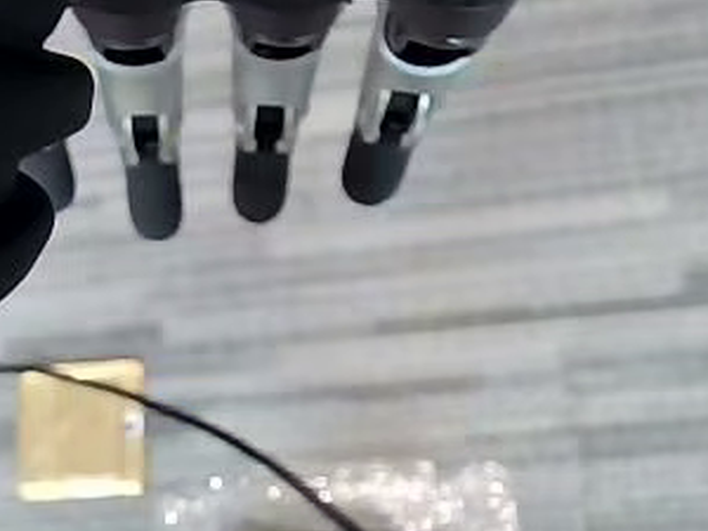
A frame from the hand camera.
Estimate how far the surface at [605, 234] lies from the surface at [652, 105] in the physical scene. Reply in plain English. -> ~11.7 cm
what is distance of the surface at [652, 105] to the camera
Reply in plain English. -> The camera is 63.7 cm from the surface at [652, 105].
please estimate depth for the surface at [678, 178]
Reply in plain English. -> 62.6 cm.
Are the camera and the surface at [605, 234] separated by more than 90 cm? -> Nope
